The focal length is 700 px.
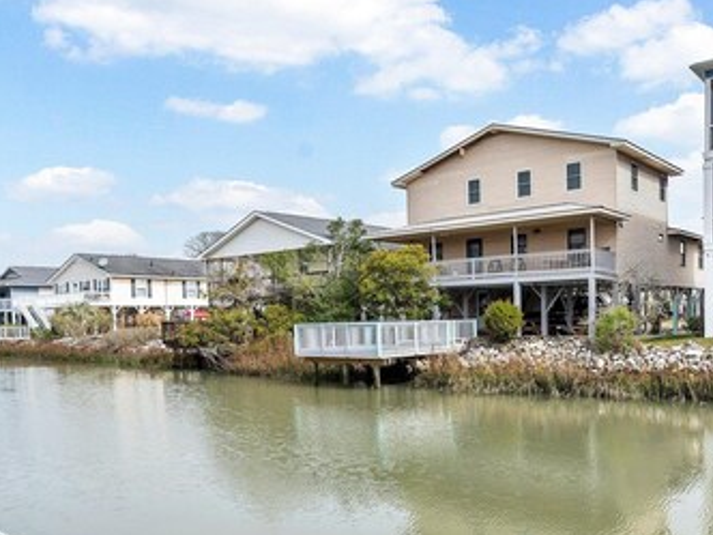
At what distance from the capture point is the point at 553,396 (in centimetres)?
1801

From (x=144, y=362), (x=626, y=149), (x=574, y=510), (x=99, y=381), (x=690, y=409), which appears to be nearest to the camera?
(x=574, y=510)

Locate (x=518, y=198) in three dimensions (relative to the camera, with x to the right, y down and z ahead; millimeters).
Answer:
(6545, -2758, 27554)

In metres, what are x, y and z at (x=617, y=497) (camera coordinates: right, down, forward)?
(3.51, 3.10, 8.79)

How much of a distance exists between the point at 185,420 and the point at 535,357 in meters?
9.70

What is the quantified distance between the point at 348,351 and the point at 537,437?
9605 mm

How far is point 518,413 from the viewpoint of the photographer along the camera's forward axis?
1597 centimetres

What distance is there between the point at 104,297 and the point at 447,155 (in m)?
30.7

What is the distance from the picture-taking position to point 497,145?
93.3ft

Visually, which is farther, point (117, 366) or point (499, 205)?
point (117, 366)

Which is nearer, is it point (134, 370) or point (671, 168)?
point (671, 168)

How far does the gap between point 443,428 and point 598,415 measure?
143 inches

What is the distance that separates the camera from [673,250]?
92.3 ft

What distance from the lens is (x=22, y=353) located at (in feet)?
148

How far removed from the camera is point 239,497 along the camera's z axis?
10076 millimetres

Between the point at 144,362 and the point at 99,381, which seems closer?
the point at 99,381

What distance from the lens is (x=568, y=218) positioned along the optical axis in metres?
24.6

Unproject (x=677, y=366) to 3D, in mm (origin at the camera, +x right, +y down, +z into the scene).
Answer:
(8077, 2473, 16402)

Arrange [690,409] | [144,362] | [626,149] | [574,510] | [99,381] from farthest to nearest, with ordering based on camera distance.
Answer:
[144,362] → [99,381] → [626,149] → [690,409] → [574,510]

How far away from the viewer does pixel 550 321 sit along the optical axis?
1070 inches

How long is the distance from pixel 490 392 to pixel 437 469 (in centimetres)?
869

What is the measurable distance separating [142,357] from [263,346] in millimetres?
9957

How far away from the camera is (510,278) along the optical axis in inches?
984
